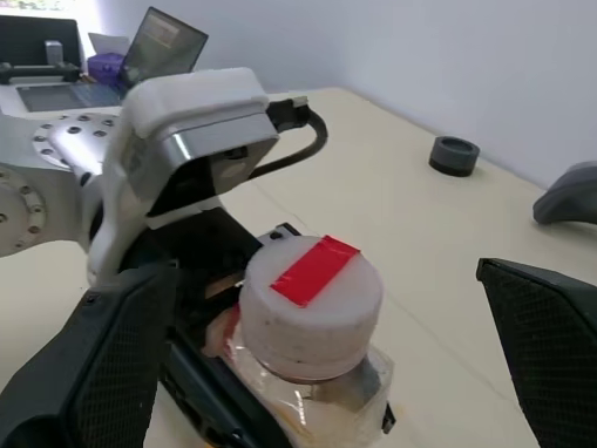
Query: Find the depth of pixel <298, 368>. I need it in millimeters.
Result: 119 mm.
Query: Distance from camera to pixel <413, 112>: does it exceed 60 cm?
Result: Yes.
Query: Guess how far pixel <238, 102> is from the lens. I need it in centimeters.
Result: 13.9 cm.
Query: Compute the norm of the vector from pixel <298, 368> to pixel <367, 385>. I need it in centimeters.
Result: 2.3 cm.
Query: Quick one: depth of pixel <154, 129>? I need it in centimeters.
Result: 12.6 cm.
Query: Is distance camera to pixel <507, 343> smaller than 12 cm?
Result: Yes.
